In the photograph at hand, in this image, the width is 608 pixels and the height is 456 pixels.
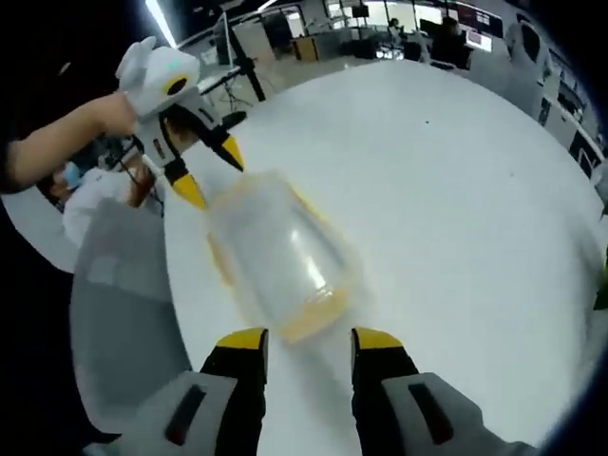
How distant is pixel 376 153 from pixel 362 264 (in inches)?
7.78

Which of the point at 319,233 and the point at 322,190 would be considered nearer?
the point at 319,233

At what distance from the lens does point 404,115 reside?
35.1 cm

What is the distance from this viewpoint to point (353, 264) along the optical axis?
0.226 metres

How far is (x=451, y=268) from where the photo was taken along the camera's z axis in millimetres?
188

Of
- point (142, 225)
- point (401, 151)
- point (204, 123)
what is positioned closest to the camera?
point (204, 123)

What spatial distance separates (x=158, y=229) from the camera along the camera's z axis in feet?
1.219

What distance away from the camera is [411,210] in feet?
0.783

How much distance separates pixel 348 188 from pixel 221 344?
0.255 meters

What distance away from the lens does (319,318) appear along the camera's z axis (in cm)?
20.5

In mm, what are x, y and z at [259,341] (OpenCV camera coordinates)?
(-24, 54, 89)

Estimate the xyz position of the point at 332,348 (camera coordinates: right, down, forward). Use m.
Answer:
(0.027, 0.118, 0.185)

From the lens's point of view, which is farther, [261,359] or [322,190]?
[322,190]

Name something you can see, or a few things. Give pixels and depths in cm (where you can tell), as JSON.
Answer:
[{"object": "chair", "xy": [119, 313]}, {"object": "container", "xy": [280, 256], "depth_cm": 25.5}]

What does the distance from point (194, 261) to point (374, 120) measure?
441 millimetres

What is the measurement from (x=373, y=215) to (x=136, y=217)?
474mm

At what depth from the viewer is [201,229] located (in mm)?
323

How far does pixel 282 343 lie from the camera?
0.200 metres
